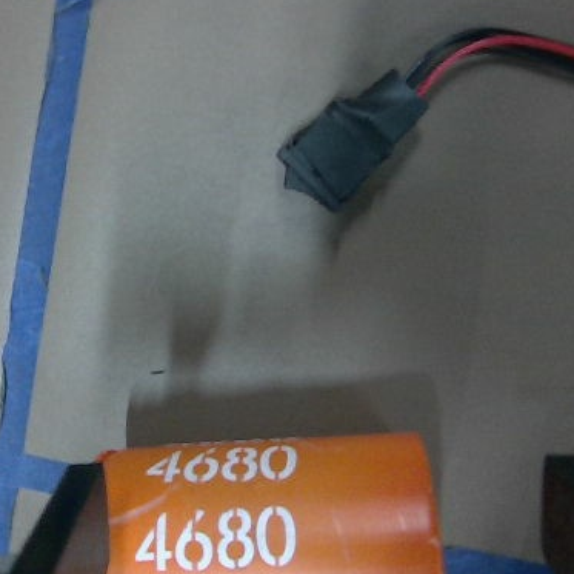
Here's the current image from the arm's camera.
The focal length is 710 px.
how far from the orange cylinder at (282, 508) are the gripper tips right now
Roughly 11 millimetres.

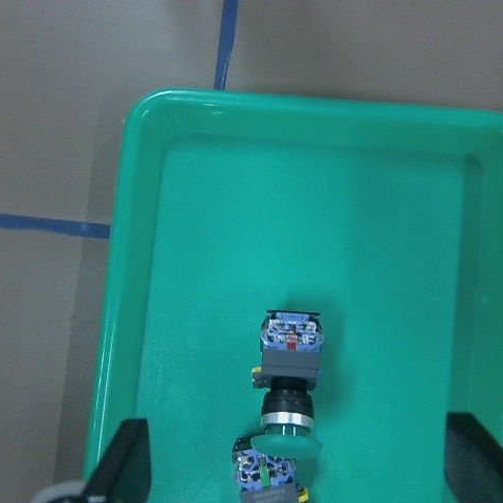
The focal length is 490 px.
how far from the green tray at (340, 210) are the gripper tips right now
Roughly 185 millimetres.

